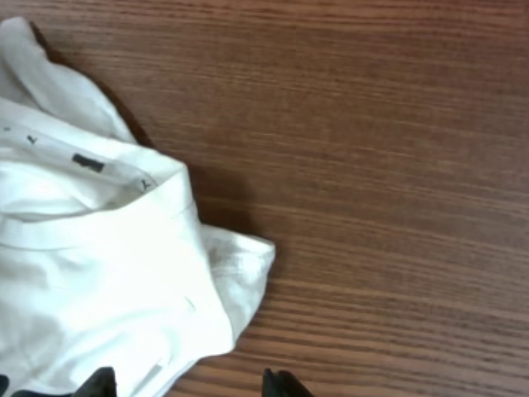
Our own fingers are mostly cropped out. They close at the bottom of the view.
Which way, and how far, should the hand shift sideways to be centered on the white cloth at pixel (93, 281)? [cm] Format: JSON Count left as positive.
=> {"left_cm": 5.0}
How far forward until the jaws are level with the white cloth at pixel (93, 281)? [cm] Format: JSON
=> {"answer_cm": 11.0}
